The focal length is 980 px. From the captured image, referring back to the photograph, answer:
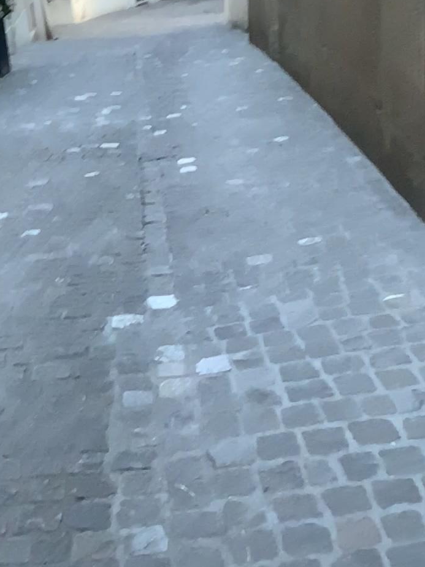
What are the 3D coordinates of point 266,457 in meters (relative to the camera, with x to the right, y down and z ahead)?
(0.13, 0.41, 2.35)

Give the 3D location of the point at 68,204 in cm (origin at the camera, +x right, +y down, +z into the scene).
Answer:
(-66, -36, 448)

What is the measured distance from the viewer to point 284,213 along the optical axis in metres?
4.08

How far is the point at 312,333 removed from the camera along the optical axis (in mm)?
2958

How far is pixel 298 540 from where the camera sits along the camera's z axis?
2032mm

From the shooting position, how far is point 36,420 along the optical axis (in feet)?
8.47

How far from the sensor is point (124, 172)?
194 inches

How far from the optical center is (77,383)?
2777 millimetres

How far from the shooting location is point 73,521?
7.05 ft

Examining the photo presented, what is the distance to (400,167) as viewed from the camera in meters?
4.35

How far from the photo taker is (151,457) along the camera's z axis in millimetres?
2394

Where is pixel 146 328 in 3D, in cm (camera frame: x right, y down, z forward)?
(-21, 14, 311)
